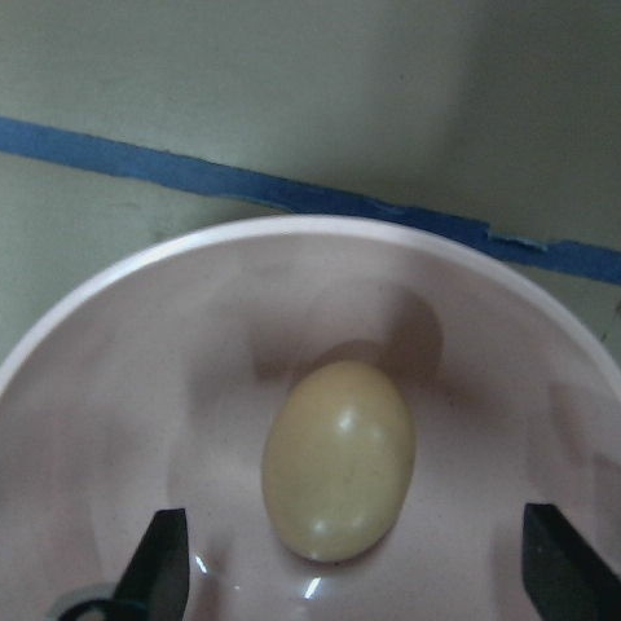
How far is the egg from the tool's pointing line, up or down, in the wrist camera image? Give it in millimeters.
Answer:
Approximately 22mm up.
Is the egg left or right of the gripper, and by how much? Give it in millimeters.
Answer:
3mm to the left, approximately.
